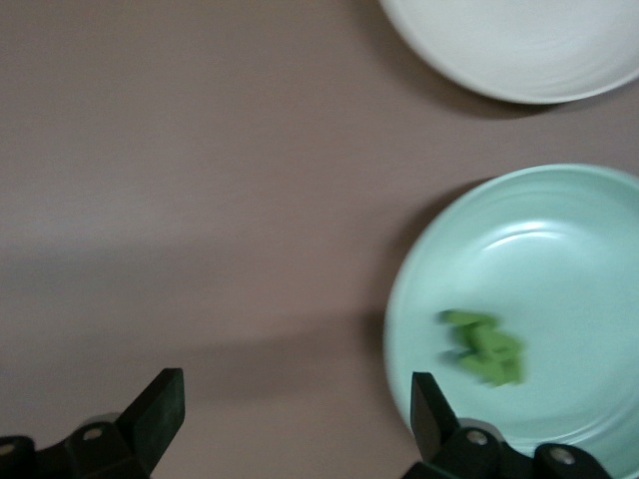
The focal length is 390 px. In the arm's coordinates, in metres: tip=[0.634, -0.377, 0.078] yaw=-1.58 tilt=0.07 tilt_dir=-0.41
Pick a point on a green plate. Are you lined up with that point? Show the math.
Green plate: at (535, 249)
Where the gripper would land: (303, 340)
Gap right in the image ≈ 0.147 m
Gap up in the image ≈ 0.053 m
Image right, in the arm's axes = (cos(yaw), sin(yaw)) = (cos(-1.58), sin(-1.58)) = (-0.009, -1.000)
Image up, in the arm's axes = (-sin(yaw), cos(yaw)) = (1.000, -0.009)
Move = gap right × image right + gap up × image up = 0.147 × (-0.009, -1.000) + 0.053 × (1.000, -0.009) = (0.052, -0.147) m
New position = tip + move = (0.634, -0.377) + (0.052, -0.147) = (0.686, -0.524) m
Length of the move = √(0.052² + (-0.147)²) = 0.156 m
Lined up (within 0.02 m)? 0.156 ≥ 0.02, so no
